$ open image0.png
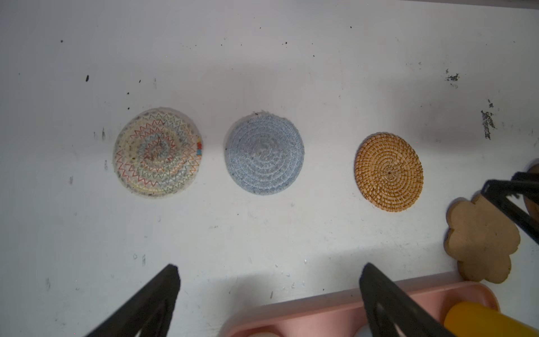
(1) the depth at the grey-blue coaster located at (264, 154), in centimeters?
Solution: about 25.5 cm
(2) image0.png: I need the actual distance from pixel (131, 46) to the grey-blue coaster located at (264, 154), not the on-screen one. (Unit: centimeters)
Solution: about 22.9 cm
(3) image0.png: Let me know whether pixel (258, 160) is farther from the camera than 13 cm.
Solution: yes
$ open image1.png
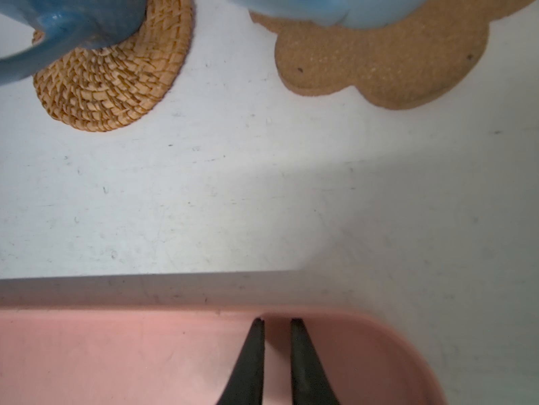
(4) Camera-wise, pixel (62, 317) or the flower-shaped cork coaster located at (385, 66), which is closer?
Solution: the flower-shaped cork coaster located at (385, 66)
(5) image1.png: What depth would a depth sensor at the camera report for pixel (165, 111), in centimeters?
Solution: about 12.3 cm
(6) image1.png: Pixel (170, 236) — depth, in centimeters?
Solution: about 11.7 cm
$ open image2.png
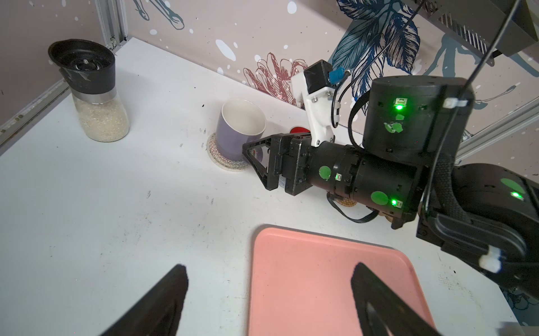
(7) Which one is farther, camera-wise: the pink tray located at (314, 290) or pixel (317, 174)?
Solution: the pink tray located at (314, 290)
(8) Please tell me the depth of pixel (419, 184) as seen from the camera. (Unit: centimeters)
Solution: about 16.9 cm
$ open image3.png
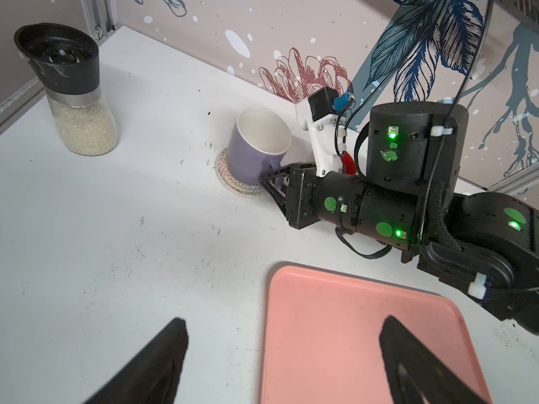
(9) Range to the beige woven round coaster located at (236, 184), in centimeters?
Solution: about 37.6 cm
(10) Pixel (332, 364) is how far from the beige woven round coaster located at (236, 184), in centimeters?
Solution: about 27.6 cm
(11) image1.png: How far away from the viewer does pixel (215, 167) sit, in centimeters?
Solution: about 11.4 cm
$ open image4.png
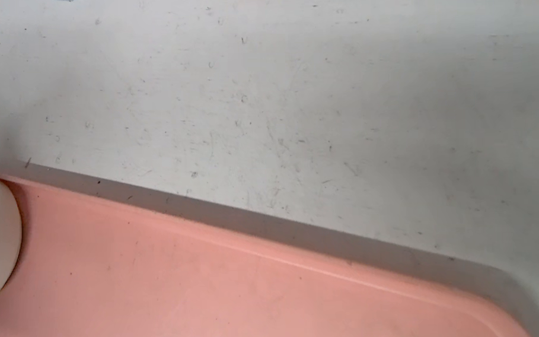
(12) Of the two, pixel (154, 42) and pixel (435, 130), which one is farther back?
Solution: pixel (154, 42)
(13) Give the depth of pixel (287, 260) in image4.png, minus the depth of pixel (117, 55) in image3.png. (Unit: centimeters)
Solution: -22.3 cm
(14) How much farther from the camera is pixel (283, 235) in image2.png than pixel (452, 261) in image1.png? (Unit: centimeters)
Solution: 26.5 cm
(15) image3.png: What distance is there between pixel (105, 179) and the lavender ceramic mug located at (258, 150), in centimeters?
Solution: about 20.6 cm
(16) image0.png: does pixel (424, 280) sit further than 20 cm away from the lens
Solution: yes
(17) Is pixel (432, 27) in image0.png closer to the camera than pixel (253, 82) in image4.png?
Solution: no
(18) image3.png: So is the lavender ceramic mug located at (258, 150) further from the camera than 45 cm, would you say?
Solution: no
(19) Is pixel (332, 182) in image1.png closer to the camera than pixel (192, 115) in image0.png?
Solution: yes
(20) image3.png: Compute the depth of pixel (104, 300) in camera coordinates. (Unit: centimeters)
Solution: about 25.5 cm
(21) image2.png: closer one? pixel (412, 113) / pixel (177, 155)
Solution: pixel (412, 113)
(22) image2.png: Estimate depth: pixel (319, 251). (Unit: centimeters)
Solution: about 36.6 cm
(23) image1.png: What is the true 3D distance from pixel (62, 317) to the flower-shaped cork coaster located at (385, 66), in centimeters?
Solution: about 19.7 cm
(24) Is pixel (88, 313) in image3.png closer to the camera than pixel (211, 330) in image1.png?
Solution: no
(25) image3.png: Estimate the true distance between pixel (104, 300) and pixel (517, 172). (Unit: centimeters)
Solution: about 108.9 cm
